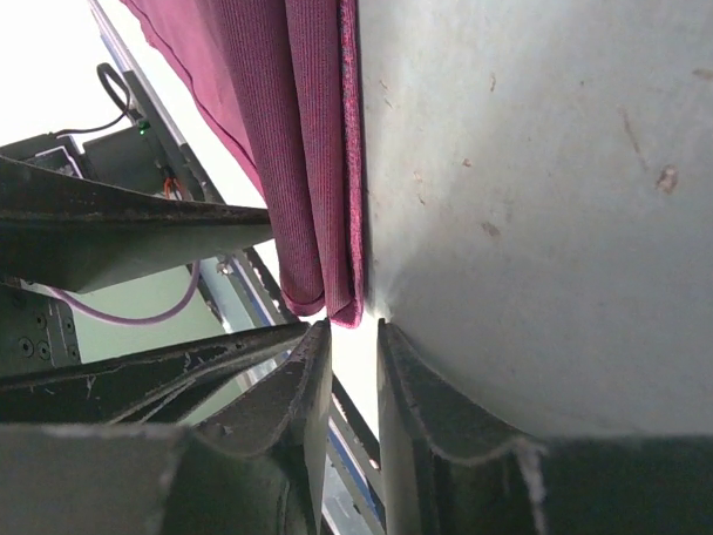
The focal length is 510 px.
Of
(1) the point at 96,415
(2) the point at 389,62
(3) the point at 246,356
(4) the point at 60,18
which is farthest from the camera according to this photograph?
(4) the point at 60,18

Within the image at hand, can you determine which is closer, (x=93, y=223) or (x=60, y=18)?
(x=93, y=223)

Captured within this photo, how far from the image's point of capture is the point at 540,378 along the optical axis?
0.090 meters

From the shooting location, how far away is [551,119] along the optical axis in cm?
6.3

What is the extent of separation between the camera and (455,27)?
0.071m

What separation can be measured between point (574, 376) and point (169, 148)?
41.5cm

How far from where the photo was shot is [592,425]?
8.2cm

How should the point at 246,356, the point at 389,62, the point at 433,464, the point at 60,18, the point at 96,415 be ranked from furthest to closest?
the point at 60,18 → the point at 246,356 → the point at 96,415 → the point at 389,62 → the point at 433,464

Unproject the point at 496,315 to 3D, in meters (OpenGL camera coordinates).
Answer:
(0.026, -0.009, -0.094)

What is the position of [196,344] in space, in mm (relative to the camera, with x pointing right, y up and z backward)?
(-44, -21, -140)

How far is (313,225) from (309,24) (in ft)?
0.175

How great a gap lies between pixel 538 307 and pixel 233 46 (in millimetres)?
79

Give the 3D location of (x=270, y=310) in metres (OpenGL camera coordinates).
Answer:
(-0.059, -0.030, -0.350)

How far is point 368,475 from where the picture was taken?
27.9cm

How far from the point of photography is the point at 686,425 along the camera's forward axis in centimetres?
6.4

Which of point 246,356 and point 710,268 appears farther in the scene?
point 246,356

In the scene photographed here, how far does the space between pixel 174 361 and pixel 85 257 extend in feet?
0.144

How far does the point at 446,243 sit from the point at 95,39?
0.720m

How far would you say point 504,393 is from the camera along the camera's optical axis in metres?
0.104

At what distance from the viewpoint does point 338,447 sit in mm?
324

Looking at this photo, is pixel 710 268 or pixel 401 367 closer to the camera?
pixel 710 268

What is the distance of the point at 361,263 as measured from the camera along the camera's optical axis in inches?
5.41

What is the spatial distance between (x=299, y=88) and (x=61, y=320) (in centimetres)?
12.4
